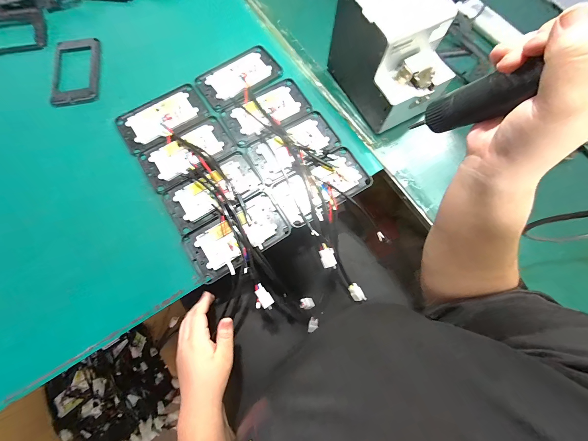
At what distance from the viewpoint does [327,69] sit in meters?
0.503

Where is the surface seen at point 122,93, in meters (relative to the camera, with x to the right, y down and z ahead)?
(-0.339, -0.251, 0.493)

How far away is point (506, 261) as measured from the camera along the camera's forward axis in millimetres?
266

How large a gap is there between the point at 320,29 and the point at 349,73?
16.8 centimetres

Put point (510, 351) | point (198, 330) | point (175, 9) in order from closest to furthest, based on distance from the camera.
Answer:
1. point (510, 351)
2. point (198, 330)
3. point (175, 9)

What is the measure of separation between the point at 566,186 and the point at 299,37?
1.950 feet

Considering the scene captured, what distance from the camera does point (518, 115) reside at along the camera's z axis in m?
0.176

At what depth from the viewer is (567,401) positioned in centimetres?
16.0

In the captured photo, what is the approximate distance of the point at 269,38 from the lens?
51.9 centimetres

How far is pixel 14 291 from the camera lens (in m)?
0.425

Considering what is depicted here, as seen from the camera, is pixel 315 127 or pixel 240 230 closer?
pixel 240 230

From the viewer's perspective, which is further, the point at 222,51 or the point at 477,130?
the point at 222,51

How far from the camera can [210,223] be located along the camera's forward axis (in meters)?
0.404

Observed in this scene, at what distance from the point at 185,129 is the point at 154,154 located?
0.226ft

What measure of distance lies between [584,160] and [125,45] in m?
0.905

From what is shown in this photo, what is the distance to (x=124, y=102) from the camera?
0.493 m

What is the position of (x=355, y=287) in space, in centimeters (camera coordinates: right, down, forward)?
(10.9, 11.7, 43.8)

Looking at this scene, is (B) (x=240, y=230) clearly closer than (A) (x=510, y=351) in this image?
No

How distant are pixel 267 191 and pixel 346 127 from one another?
189mm

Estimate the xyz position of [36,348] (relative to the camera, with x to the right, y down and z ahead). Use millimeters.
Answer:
(-438, 219, 425)

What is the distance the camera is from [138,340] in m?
0.819

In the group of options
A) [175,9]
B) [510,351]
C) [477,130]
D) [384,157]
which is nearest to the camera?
[510,351]

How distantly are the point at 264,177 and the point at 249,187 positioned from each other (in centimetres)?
3.2
